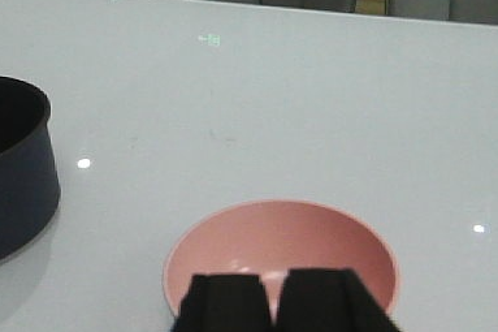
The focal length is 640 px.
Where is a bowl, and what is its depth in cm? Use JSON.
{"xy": [269, 237], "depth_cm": 42.2}
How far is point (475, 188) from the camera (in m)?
0.538
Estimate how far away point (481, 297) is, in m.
0.426
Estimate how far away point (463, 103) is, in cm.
67.2
